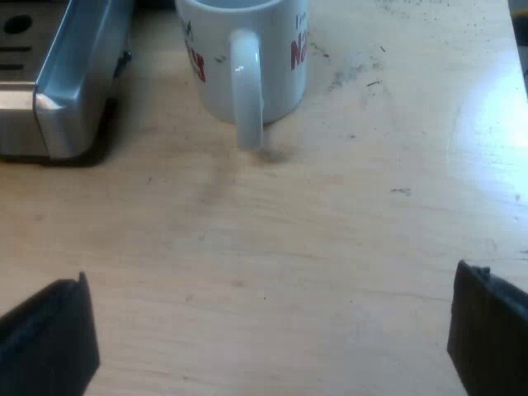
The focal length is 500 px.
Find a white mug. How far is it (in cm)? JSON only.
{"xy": [246, 44], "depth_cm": 27.6}
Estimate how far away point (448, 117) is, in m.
0.348
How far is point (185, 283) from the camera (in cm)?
29.5
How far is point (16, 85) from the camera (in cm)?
30.2
